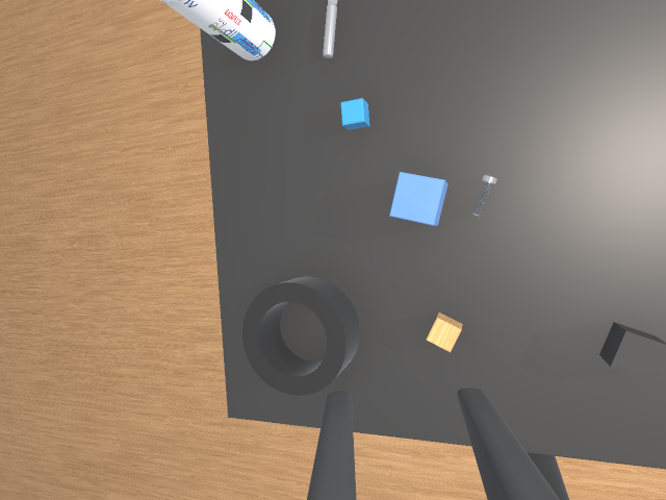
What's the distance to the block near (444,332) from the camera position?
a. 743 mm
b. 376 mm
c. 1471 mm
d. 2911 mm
b. 376 mm

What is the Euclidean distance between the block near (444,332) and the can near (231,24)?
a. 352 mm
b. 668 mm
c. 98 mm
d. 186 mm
a. 352 mm

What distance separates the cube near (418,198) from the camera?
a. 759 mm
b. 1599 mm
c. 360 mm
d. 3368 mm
c. 360 mm

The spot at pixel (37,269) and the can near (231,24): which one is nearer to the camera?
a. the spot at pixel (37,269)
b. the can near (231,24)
b. the can near (231,24)

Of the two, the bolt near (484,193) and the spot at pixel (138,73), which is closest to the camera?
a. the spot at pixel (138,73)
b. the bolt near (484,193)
b. the bolt near (484,193)

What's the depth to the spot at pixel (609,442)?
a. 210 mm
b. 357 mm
b. 357 mm

